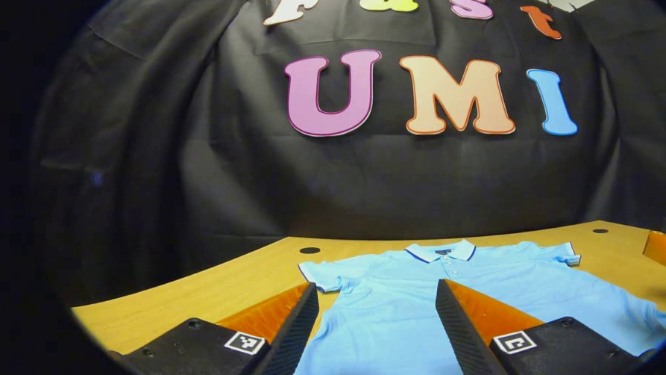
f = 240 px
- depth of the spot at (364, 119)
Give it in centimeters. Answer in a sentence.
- It's roughly 64.3 cm from the lens.
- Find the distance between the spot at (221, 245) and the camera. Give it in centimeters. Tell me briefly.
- 73.9 cm or so.
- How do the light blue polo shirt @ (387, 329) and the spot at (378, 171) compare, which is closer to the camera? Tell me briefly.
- Should be the light blue polo shirt @ (387, 329).
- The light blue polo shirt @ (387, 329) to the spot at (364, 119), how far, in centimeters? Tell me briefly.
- About 58.4 cm, straight-line.
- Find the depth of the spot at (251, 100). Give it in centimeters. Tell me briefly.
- About 73.0 cm from the camera.
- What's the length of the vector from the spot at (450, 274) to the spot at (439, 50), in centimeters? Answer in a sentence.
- That's roughly 72.5 cm.
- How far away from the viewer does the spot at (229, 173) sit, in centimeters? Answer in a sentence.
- The depth is 74.8 cm.
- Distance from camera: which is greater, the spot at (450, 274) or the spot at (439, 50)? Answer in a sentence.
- The more distant is the spot at (439, 50).
